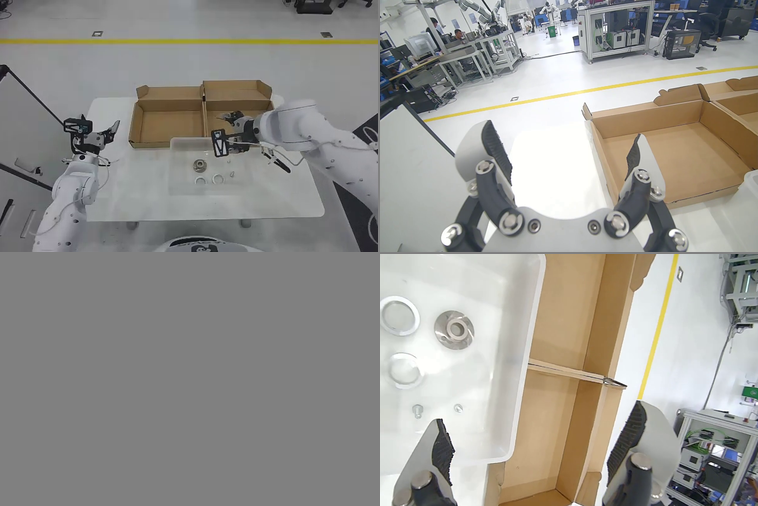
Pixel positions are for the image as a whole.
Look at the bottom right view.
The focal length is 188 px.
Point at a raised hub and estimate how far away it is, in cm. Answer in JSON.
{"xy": [453, 329], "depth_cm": 27.1}
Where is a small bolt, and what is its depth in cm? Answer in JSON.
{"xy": [416, 411], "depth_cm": 28.7}
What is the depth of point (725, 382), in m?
3.49
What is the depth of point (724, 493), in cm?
248.4
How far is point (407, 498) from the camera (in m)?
0.07
